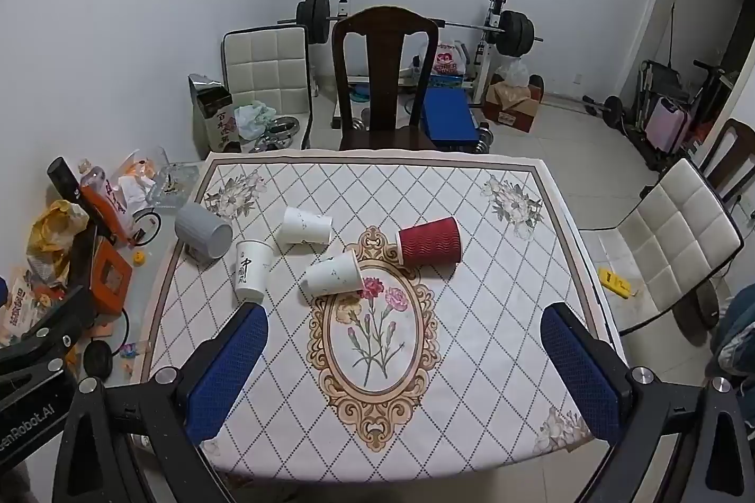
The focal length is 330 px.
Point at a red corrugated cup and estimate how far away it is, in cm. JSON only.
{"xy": [434, 242], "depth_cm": 54.8}
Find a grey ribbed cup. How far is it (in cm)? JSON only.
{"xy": [199, 227], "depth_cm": 51.0}
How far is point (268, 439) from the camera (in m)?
0.36
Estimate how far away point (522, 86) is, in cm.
204.3
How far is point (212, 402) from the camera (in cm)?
6.6
